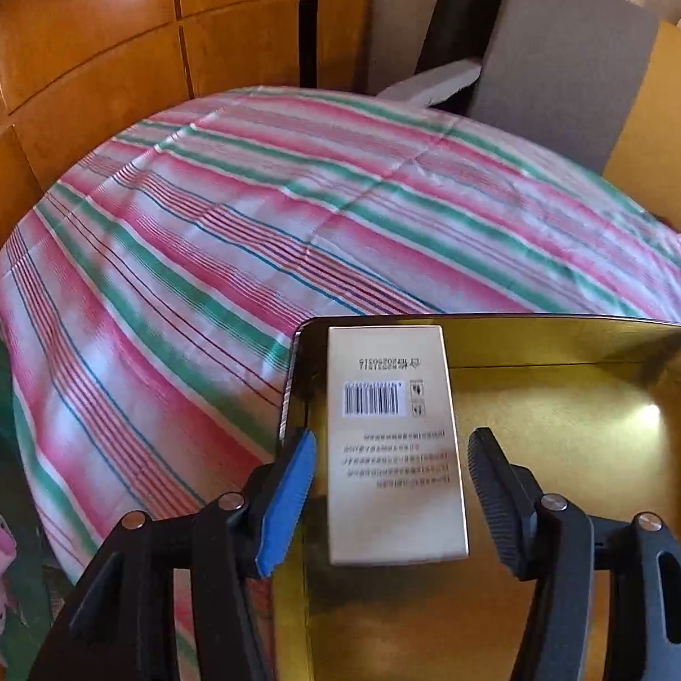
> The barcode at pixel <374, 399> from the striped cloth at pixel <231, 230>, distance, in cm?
20.9 centimetres.
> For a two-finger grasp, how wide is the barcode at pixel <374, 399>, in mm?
14 millimetres.
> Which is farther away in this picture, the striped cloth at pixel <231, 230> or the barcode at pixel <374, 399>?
The striped cloth.
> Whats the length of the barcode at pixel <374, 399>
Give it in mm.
24 millimetres.
